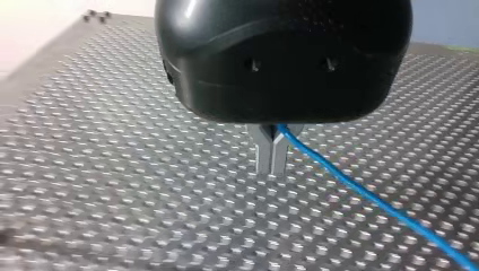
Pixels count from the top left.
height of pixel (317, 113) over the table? about 7.4 in
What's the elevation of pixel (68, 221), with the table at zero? about 0.0 in
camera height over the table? about 9.6 in
